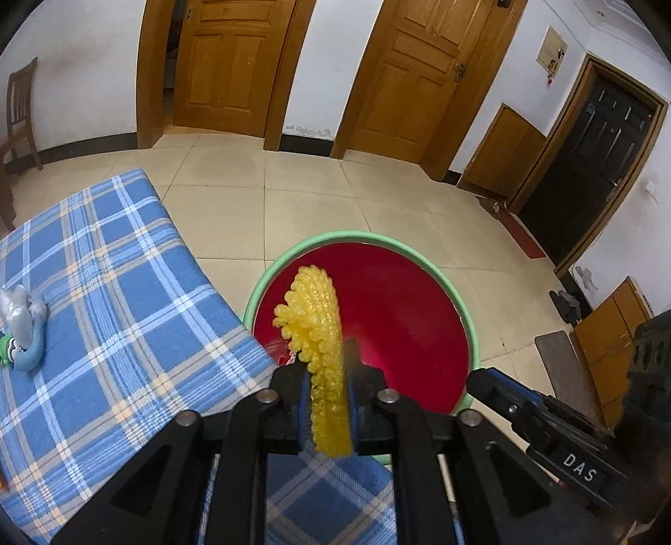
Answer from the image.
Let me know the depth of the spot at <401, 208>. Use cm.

151.8 centimeters.

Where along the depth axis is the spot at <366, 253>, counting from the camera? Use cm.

32.2 centimeters.

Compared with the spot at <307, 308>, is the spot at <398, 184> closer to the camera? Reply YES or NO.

NO.

